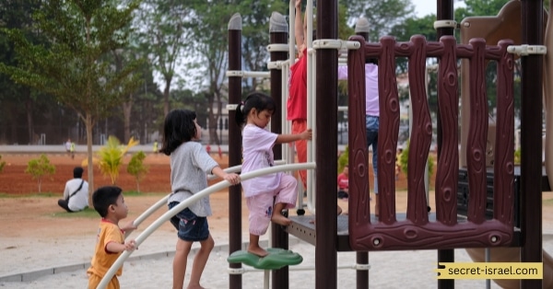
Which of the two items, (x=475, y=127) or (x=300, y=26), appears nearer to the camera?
(x=475, y=127)

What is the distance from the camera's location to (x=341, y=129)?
53281mm

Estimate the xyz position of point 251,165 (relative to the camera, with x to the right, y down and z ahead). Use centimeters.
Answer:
(-15, 12, 497)

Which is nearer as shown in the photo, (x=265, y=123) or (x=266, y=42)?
(x=265, y=123)

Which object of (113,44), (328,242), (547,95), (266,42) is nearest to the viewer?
(328,242)

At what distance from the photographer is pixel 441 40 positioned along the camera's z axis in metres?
4.49

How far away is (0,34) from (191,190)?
148 ft

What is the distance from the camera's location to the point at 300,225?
480 centimetres

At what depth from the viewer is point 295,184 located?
496cm

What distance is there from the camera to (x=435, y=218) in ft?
15.6

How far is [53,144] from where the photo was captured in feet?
169

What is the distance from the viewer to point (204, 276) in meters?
8.65

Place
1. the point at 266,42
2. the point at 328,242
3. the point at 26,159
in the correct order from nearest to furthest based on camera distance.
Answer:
the point at 328,242 < the point at 26,159 < the point at 266,42

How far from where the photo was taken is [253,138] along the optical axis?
4.93 m

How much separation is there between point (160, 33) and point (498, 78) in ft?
167

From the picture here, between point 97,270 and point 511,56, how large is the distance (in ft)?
8.46

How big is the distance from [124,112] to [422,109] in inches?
1988

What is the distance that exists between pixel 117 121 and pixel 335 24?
171ft

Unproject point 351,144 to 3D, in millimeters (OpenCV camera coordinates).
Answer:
(375, -2, 4324)

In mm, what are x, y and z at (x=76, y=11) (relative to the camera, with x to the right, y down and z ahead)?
(-4226, -2807, 18281)

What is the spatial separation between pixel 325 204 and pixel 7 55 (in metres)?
46.2

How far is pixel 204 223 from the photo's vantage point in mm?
5332

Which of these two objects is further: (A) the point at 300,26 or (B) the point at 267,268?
(A) the point at 300,26
